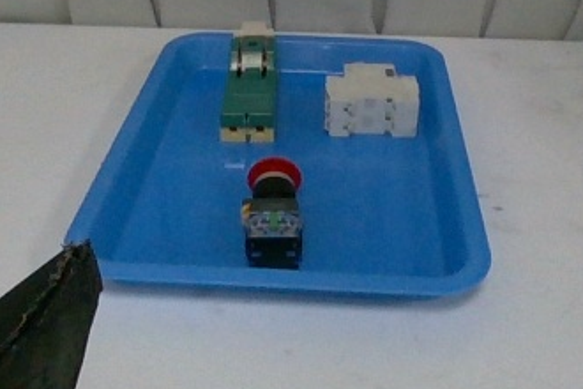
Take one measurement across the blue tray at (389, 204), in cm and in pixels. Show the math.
Real size ≈ 26.3 cm
Opposite edges: (109, 154), (470, 172)
Size in the image = √((470 − 109)² + (172 − 154)²) = 361 px
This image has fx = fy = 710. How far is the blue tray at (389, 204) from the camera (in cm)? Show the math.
Depth = focal length × real size / size in the image = 710 × 26.3 / 361 = 51.7 cm
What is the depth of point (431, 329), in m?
0.424
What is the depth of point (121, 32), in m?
0.770
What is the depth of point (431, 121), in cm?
59.1
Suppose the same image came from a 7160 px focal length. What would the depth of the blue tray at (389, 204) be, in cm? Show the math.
Depth = focal length × real size / size in the image = 7160 × 26.3 / 361 = 521.6 cm
